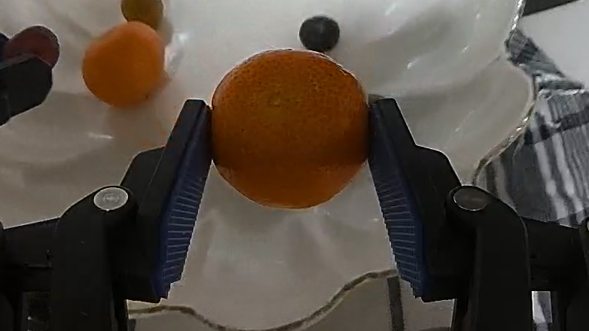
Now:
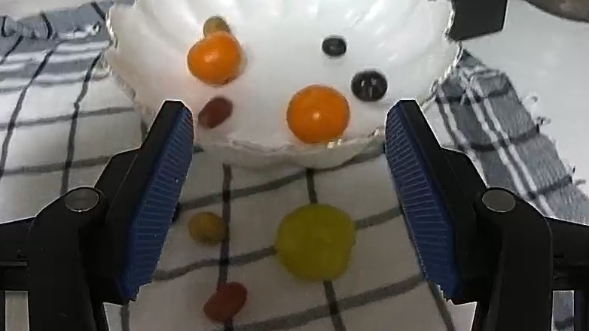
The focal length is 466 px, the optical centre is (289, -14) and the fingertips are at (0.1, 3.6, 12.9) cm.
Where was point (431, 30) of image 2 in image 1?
[481, 21]
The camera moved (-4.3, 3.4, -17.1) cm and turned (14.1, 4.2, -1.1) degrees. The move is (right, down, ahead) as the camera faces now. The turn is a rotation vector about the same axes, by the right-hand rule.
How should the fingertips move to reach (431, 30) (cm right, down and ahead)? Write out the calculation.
In image 1: (481, 21)
Lens distortion: large, but it has little effect on this depth
Corrected for the turn = (481, 21) rotated by (-14.1, -4.2, 1.1) degrees = (449, 142)
Shift in y = 142 − 30 = 112 px
Pixels from centre = 142 − (-14) = 156 px
Depth = (focal length × move down − pixels from centre × move ahead) / shift = (466 × 3.4 − 156 × (-17.1)) / 112 = (1584.4 − (-2667.6)) / 112 = 4252 / 112 = 38.0 cm
Right of the camera ≈ 12.0 cm
Down from the camera ≈ 3.7 cm
Offset = (right, down, depth) − fingertips = (12.0, 3.7, 38.0) − (0.1, 3.6, 12.9) = (11.9, 0.1, 25.1) cm
Between the fingers? no
